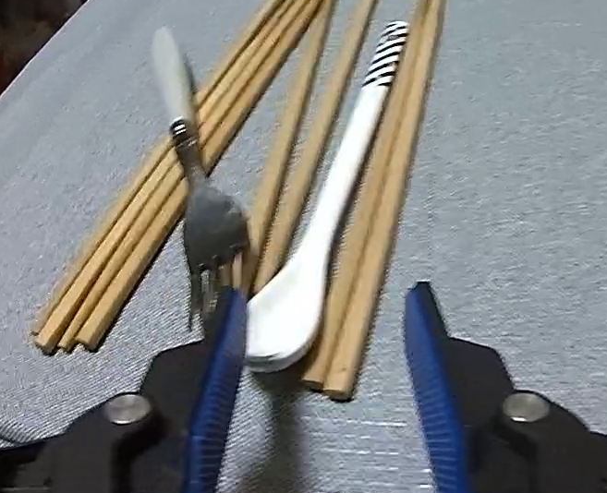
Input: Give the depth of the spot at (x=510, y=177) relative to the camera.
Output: Roughly 17.7 cm from the viewpoint.
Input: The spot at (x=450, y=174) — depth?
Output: Somewhere near 18.5 cm.
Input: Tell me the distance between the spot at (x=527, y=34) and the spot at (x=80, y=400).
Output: 23.0 cm or so.
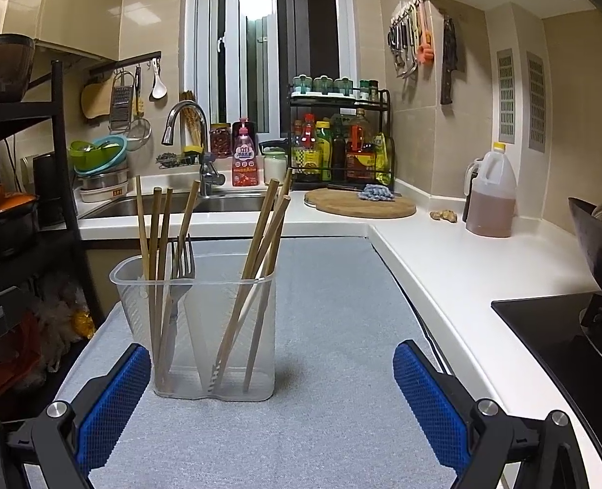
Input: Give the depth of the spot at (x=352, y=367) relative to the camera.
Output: Roughly 34.2 cm from the viewpoint.
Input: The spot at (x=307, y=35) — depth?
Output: Somewhere near 112.8 cm.
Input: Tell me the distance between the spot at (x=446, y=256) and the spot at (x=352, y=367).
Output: 33.5 cm or so.
